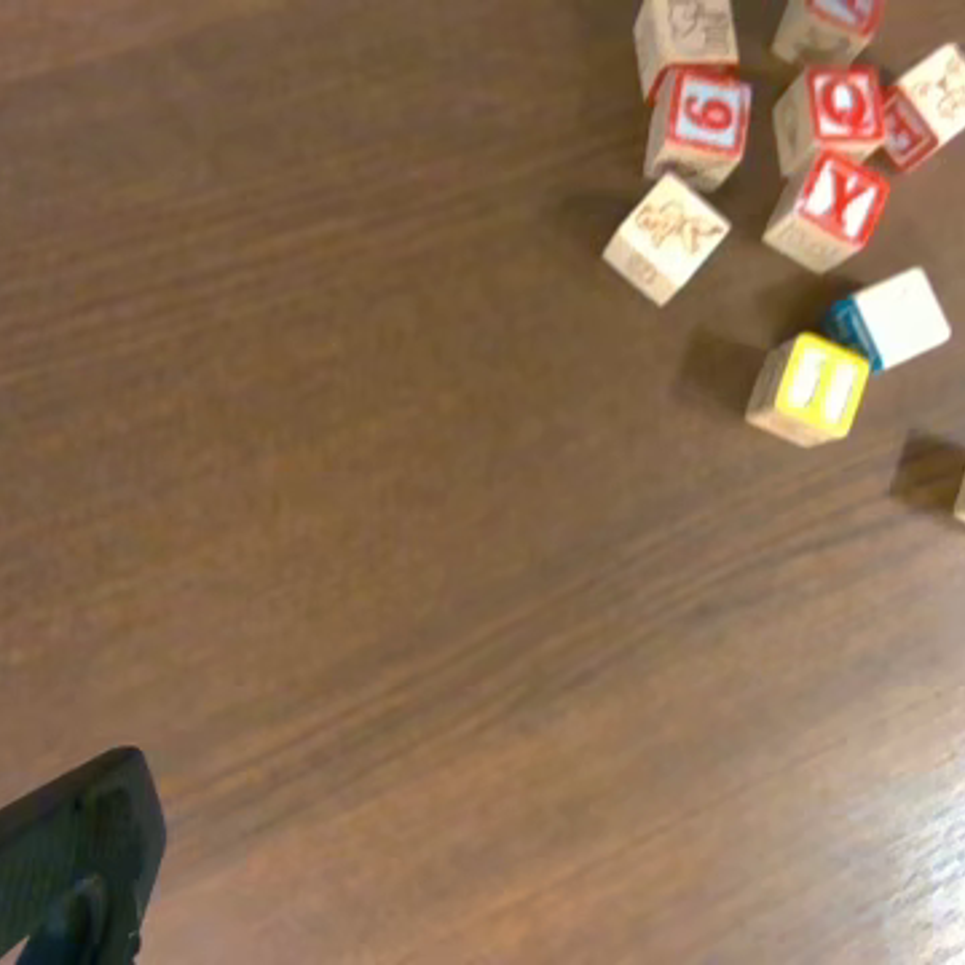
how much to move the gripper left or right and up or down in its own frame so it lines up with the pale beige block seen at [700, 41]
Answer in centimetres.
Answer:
It's 4.0 cm right and 7.9 cm up in the gripper's frame.
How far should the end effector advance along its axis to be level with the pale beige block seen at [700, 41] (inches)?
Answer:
Something like 11.4 in.
